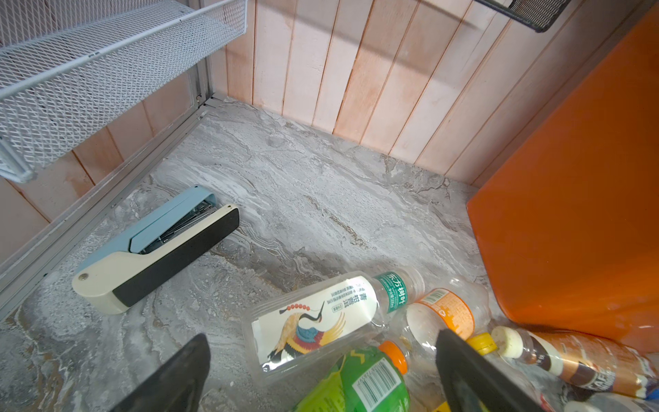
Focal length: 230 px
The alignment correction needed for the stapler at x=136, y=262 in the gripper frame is 17.2 centimetres left and 4.7 centimetres down.
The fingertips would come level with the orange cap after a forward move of 8.1 centimetres.
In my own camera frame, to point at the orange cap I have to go down.
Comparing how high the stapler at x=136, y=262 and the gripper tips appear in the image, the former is higher.
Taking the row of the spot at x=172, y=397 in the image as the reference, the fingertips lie above it.
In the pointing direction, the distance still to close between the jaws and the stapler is 11.4 centimetres.
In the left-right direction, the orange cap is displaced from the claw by 6.9 centimetres right.
